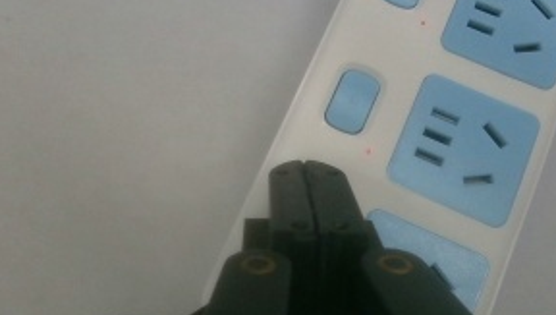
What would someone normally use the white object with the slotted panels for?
Powering several electrical devices
Give me the range from the camera to point column 273, row 47. Answer in cm.
Approximately 15.3 centimeters.
Quick check: how far is the switch button seen at column 352, row 101 from point column 331, row 283? Answer in cm.
Approximately 5.7 centimeters.
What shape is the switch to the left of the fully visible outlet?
It is an oblong with rounded corners.
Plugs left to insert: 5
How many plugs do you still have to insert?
I still have 5 plugs to insert.
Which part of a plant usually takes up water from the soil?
The roots
Please tell me the depth of the switch button seen at column 352, row 101 as seen from the camera. Answer in cm.
Approximately 11.9 centimeters.
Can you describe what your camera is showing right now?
A white power strip with blue outlets and blue switches lies at an angle on a plain grey surface. My dark gripper fingers reach in from the bottom of the view, close together and covering part of the strip.
